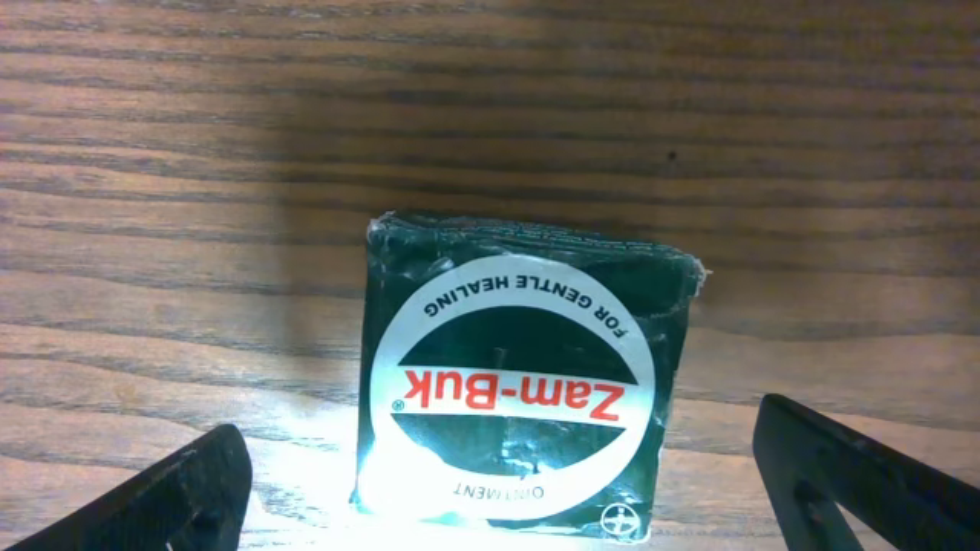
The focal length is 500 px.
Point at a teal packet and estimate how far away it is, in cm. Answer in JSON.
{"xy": [525, 314], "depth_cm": 9.4}
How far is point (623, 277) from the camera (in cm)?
9.1
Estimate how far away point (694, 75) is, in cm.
10.9
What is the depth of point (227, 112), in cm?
10.8
